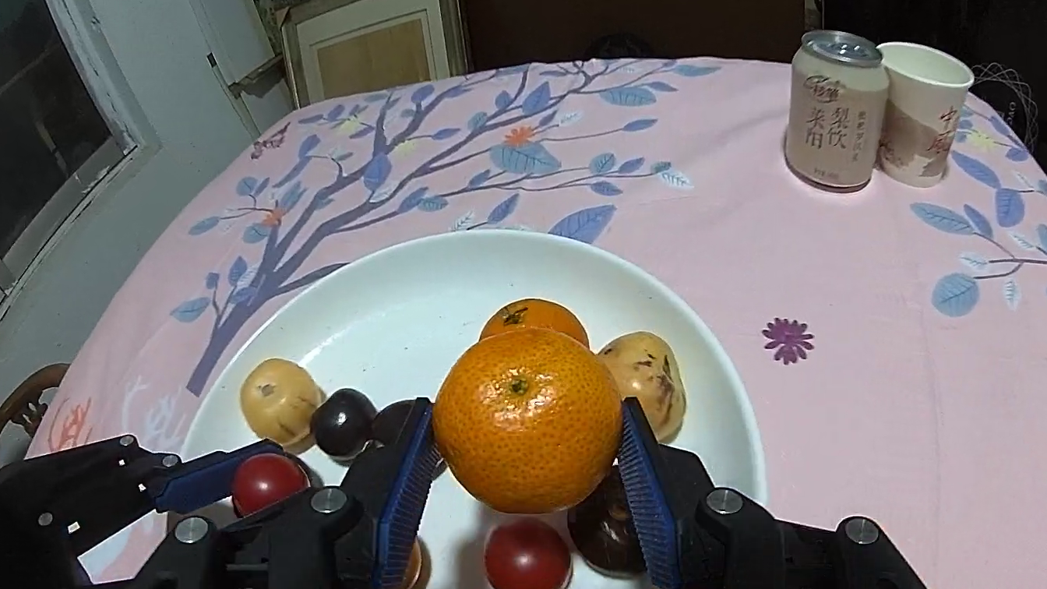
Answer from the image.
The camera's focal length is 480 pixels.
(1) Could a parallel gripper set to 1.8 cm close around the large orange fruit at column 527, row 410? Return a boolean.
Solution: false
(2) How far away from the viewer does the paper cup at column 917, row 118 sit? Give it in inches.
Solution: The depth of the paper cup at column 917, row 118 is 8.4 in.
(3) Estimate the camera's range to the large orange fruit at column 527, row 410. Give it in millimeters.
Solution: The camera is separated from the large orange fruit at column 527, row 410 by 102 mm.
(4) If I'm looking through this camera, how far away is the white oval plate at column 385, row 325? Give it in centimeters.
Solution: The range from the camera to the white oval plate at column 385, row 325 is 24.9 cm.
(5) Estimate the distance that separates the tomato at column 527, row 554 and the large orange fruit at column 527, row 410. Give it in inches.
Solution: The estimated distance from the large orange fruit at column 527, row 410 to the tomato at column 527, row 554 is 2.7 in.
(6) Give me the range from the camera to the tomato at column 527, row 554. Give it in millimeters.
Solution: From the lens, the tomato at column 527, row 554 is about 138 mm away.
